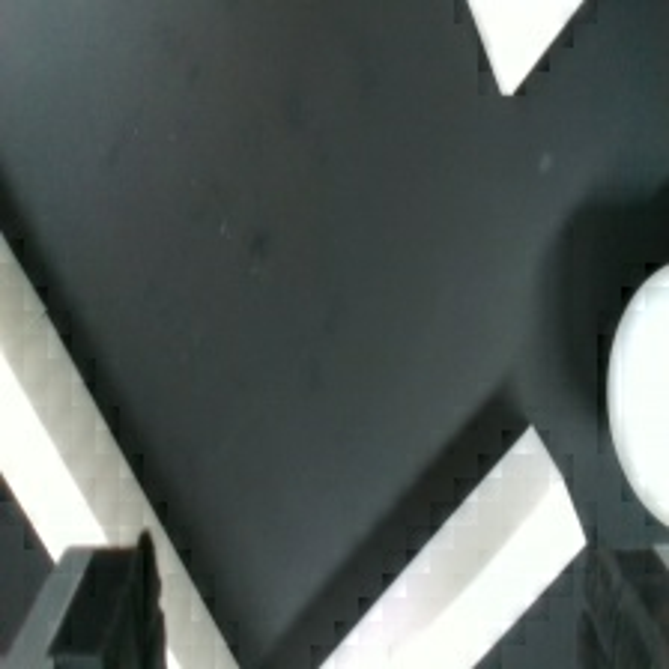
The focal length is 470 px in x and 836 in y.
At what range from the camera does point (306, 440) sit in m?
0.215

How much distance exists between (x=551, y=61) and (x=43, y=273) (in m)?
0.214

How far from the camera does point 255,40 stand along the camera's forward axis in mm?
185

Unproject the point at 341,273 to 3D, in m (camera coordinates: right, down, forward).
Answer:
(0.001, -0.014, 0.202)

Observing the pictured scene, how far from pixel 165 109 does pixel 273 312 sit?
0.063 meters

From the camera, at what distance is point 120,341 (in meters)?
0.204

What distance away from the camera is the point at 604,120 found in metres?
0.195

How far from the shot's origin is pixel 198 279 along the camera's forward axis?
20.1 centimetres

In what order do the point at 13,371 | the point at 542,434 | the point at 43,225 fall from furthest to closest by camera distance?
1. the point at 542,434
2. the point at 43,225
3. the point at 13,371

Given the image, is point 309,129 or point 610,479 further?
point 610,479

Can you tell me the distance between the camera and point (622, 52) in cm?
19.0

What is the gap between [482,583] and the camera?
7.57 inches

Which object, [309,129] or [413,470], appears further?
[413,470]

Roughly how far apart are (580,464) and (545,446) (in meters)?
0.018

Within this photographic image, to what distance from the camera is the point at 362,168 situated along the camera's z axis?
19.5 centimetres

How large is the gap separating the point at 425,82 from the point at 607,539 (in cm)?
15.1

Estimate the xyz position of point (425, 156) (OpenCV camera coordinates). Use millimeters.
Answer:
(36, -40, 195)

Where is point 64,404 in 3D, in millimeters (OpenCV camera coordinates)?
(-111, 17, 190)

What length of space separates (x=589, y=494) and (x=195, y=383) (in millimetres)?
184

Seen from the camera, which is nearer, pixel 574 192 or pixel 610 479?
pixel 574 192

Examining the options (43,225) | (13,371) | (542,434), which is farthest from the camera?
(542,434)

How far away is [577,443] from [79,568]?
8.21 inches

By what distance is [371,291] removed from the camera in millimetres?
204
